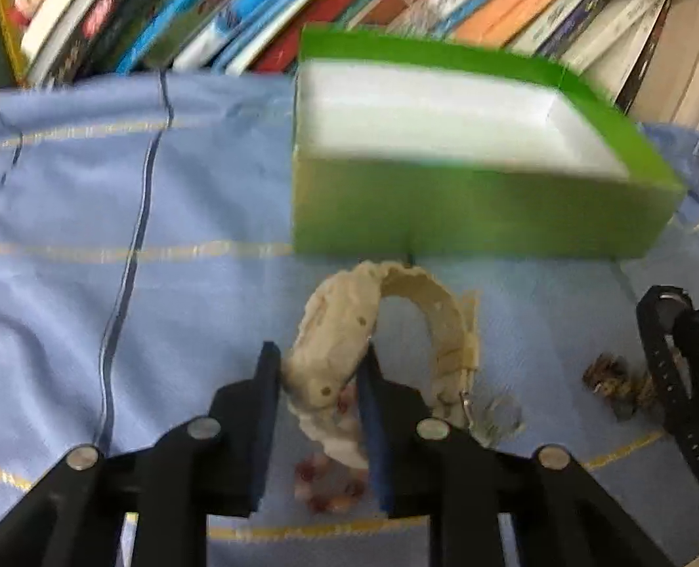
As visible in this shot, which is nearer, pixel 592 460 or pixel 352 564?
pixel 352 564

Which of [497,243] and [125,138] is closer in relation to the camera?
[497,243]

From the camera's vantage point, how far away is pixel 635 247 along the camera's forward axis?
254mm

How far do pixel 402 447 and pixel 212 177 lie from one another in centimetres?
24.6

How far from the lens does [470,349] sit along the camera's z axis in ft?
0.447

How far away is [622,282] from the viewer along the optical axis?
25.0 cm

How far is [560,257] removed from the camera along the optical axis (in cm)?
25.6

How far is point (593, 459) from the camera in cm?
17.3

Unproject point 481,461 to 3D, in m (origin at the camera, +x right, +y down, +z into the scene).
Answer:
(0.026, 0.035, 0.071)

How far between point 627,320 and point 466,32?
0.290 m

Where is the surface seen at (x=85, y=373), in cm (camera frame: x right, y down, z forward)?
(-13.0, 4.8, 16.7)

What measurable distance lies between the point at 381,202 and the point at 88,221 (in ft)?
0.653

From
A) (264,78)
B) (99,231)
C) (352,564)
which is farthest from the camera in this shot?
(264,78)

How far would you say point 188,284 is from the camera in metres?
0.215

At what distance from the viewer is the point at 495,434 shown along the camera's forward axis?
0.181 metres

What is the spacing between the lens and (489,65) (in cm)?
33.3

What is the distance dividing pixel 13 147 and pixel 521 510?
0.451 m

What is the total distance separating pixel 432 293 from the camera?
139mm

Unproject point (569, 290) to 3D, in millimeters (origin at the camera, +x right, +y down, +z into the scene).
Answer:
(147, 7, 241)

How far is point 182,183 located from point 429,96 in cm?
24.5

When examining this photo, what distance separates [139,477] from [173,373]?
0.395 ft

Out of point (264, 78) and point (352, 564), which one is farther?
point (264, 78)

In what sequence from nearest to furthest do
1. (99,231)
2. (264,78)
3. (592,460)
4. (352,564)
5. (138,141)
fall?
(352,564) → (592,460) → (99,231) → (138,141) → (264,78)
